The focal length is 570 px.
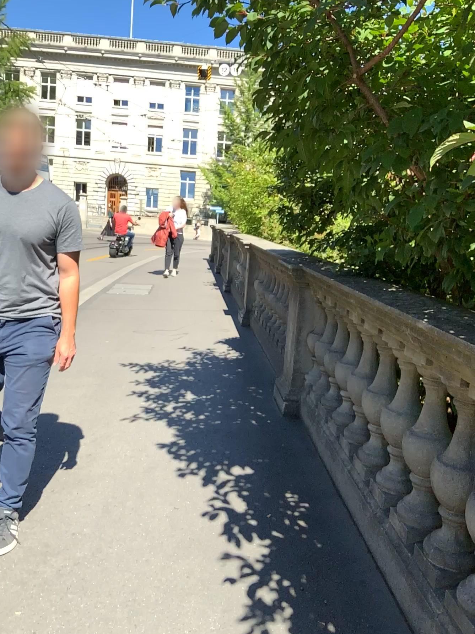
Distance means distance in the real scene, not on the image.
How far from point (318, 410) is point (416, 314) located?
1.77 m

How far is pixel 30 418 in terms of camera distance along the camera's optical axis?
236 cm

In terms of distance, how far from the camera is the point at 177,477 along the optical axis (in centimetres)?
297

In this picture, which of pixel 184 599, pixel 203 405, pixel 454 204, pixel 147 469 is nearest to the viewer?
pixel 454 204

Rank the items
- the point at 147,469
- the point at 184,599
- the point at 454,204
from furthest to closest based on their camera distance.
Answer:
the point at 147,469 → the point at 184,599 → the point at 454,204

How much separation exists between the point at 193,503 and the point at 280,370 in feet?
7.49

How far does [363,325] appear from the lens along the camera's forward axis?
107 inches

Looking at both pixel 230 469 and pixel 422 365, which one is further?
pixel 230 469

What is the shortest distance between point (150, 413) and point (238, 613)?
6.63 feet

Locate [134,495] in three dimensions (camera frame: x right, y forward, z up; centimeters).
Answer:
(-50, 276, -87)

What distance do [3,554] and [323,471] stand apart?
5.37 ft

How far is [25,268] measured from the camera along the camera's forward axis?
2299 mm

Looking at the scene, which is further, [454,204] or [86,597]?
[86,597]

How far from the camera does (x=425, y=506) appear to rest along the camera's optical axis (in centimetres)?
212

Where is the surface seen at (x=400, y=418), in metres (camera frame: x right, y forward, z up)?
(0.66, 2.30, -0.41)

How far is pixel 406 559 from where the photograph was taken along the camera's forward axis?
2.06m

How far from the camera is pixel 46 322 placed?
237 cm

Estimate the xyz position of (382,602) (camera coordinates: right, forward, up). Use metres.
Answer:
(0.53, 2.09, -1.04)

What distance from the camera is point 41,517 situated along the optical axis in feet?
8.28

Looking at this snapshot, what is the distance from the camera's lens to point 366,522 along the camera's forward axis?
7.99 feet

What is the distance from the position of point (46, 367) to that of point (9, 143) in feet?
2.92

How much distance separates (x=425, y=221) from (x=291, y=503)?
146 centimetres

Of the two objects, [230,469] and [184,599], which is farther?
[230,469]
